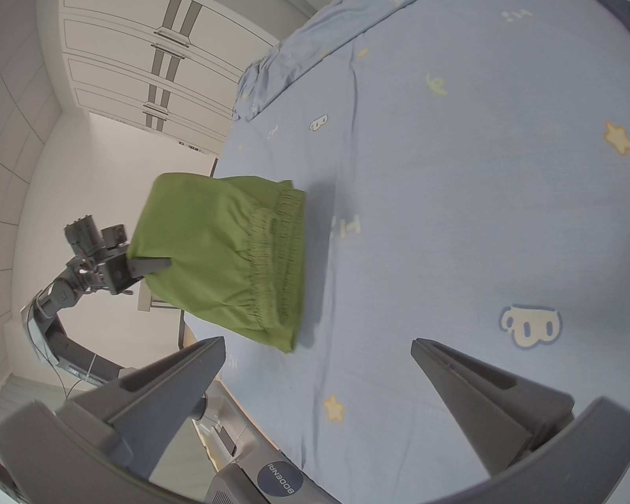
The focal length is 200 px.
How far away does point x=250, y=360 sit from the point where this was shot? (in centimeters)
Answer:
About 38.6 centimeters
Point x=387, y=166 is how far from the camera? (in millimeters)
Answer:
About 240 millimeters
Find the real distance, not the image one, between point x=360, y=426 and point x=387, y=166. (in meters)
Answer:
About 0.321 meters
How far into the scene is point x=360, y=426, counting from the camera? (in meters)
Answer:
About 0.194 meters
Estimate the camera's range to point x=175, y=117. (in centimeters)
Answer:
About 137.4 centimeters
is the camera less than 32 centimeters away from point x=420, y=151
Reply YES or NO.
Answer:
YES
